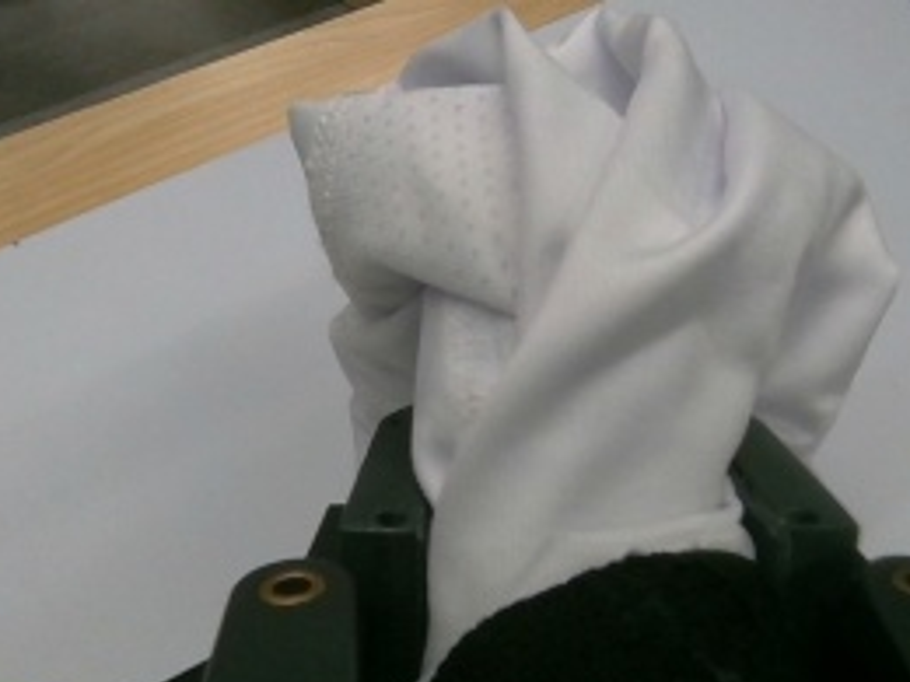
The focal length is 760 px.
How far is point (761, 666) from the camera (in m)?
0.064
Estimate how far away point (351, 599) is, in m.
0.071
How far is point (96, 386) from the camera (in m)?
0.220
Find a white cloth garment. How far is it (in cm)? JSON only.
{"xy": [614, 267], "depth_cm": 8.0}
